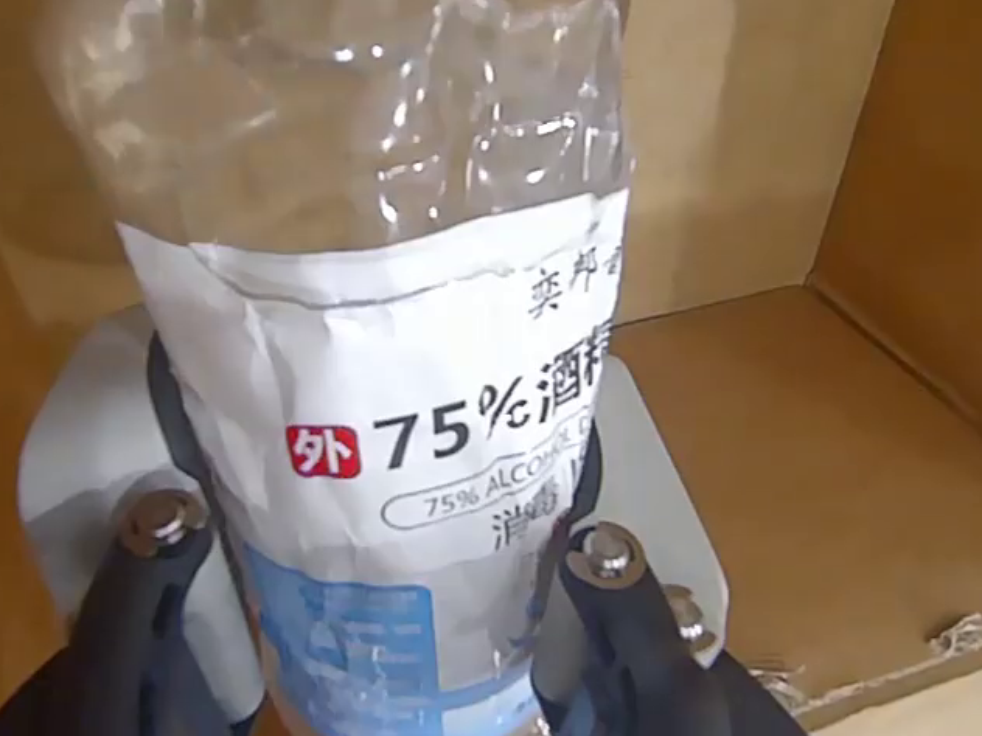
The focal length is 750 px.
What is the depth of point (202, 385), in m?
0.08
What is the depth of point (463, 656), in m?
0.10
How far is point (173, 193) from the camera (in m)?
0.07
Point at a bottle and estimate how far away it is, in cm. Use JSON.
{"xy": [376, 166], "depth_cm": 6.6}
